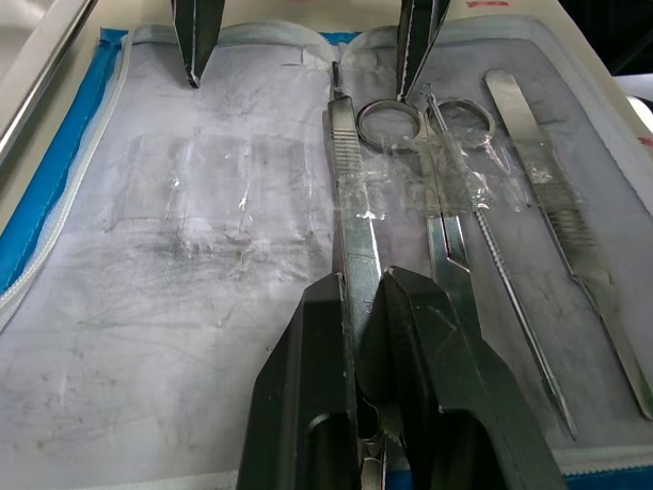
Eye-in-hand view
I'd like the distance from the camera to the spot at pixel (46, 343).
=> It's roughly 9.3 centimetres from the lens.
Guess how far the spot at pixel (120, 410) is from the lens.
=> Close to 8.7 centimetres.
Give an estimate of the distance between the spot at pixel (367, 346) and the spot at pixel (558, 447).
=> Just about 4.4 centimetres.
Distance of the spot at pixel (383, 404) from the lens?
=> Estimated at 8.5 centimetres.
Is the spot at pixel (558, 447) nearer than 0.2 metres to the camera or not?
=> yes
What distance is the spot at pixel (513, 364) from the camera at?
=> That's 9.4 centimetres.
